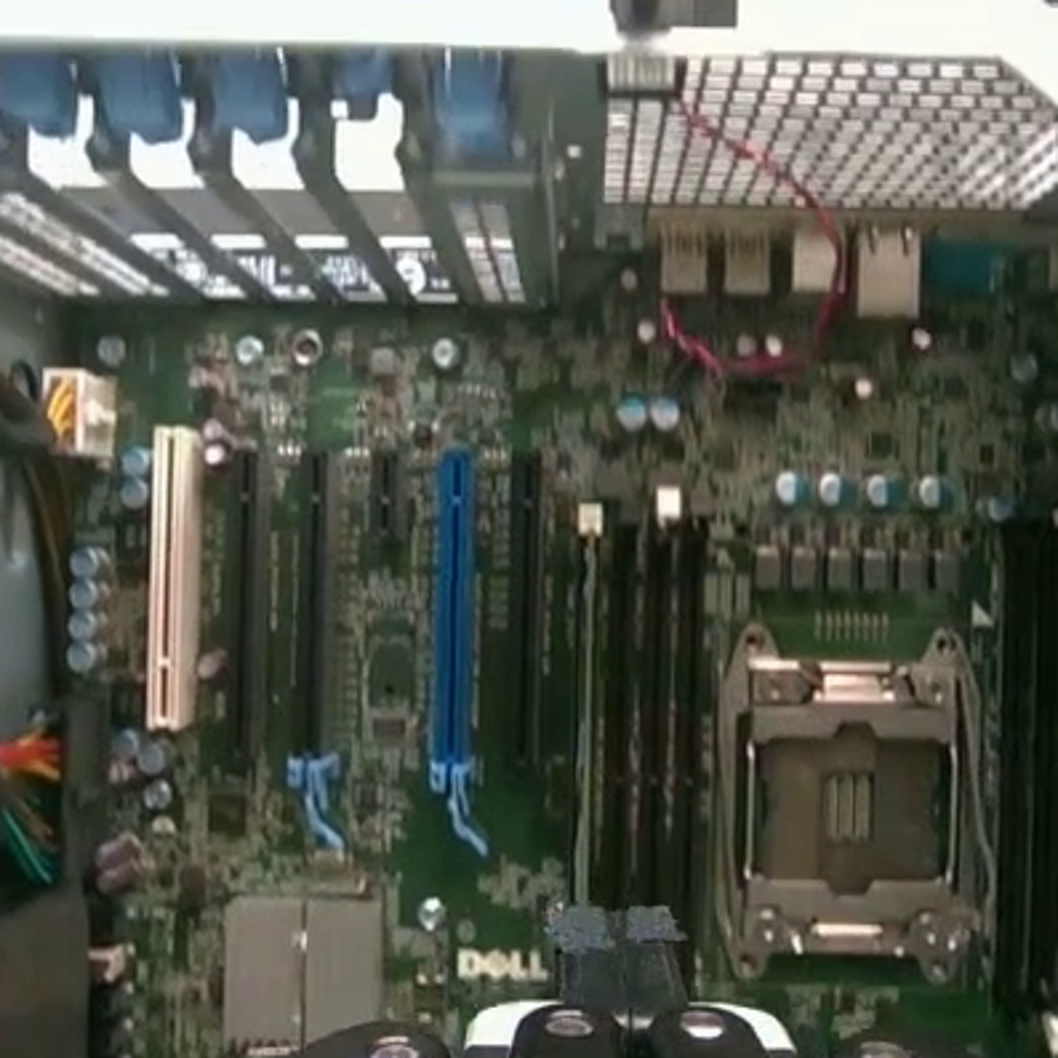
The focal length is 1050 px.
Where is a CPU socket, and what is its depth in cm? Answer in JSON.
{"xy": [843, 784], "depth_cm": 30.7}
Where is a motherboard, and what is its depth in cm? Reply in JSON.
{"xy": [489, 619], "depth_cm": 31.3}
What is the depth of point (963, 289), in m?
0.310
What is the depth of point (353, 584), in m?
0.314
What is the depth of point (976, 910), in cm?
30.5
